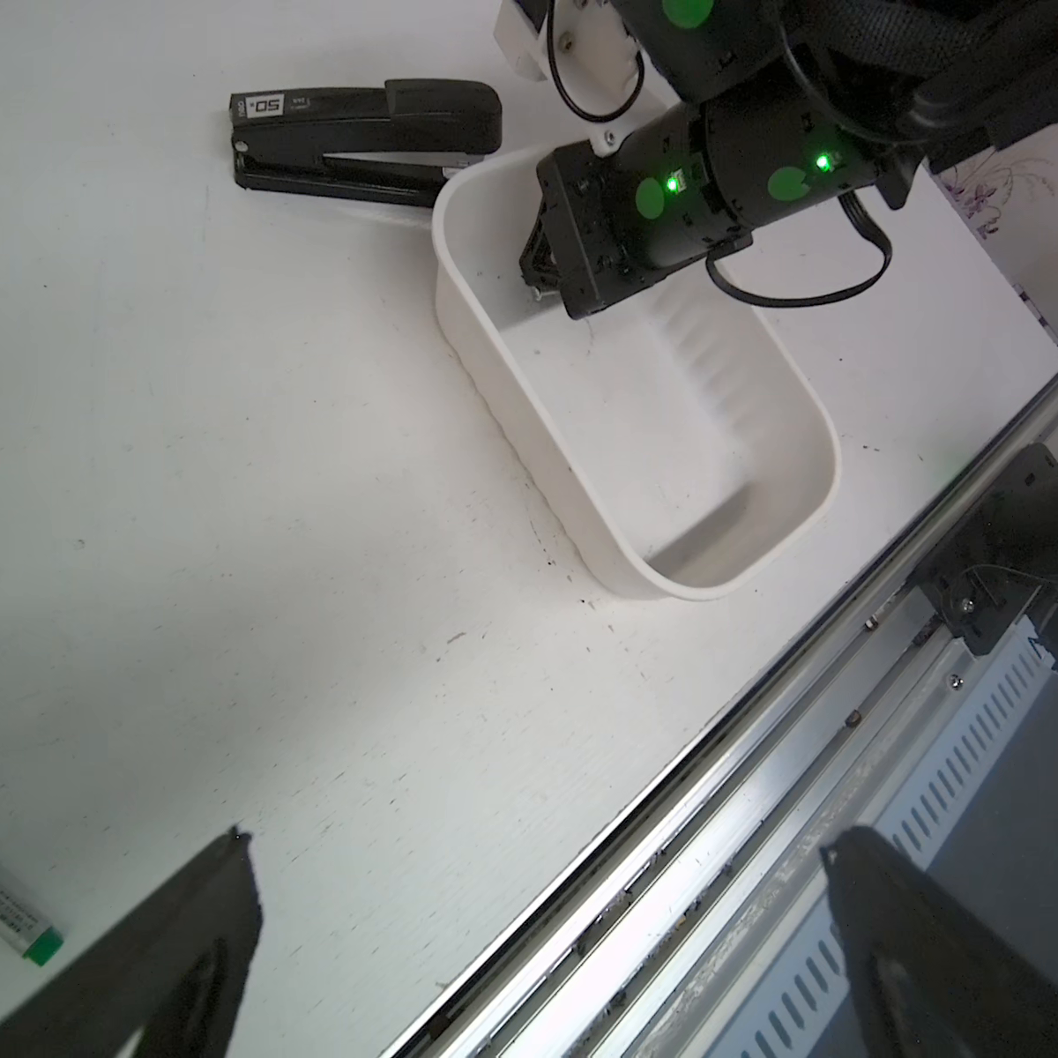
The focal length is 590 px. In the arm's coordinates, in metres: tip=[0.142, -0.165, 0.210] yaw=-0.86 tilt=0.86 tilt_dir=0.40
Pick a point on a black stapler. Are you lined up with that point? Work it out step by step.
Black stapler: at (298, 130)
Going straight down, the gripper lands at: (408, 783)
Error right in the image ≈ -0.085 m
Error up in the image ≈ 0.308 m
Image right, in the arm's axes = (cos(yaw), sin(yaw)) = (cos(-0.86), sin(-0.86)) = (0.652, -0.758)
Image up, in the arm's axes = (-sin(yaw), cos(yaw)) = (0.758, 0.652)
Move = error right × image right + error up × image up = -0.085 × (0.652, -0.758) + 0.308 × (0.758, 0.652) = (0.178, 0.265) m
New position = tip + move = (0.142, -0.165) + (0.178, 0.265) = (0.320, 0.100) m
Length of the move = √(0.178² + 0.265²) = 0.319 m
Lined up (within 0.02 m)? 0.319 ≥ 0.02, so no
